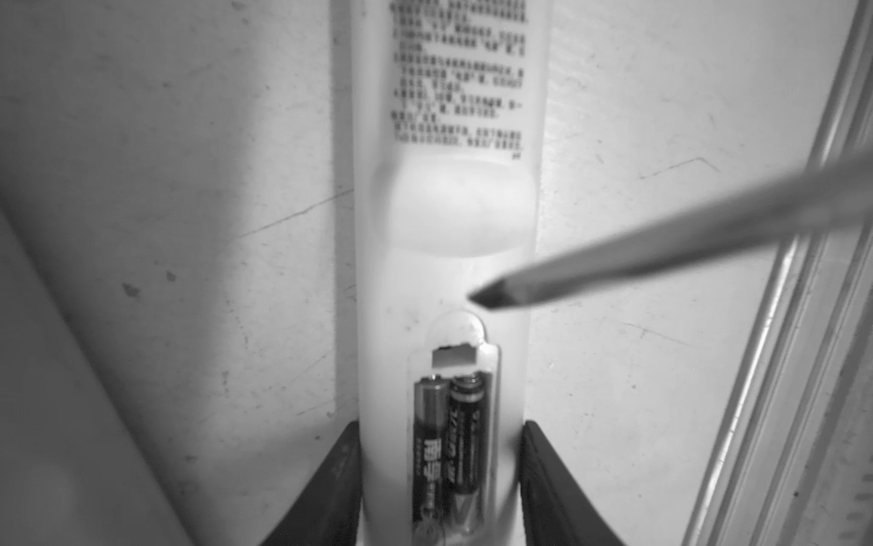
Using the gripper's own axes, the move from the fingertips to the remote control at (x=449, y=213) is 0 inches to the right, 3 inches up and 0 inches forward.
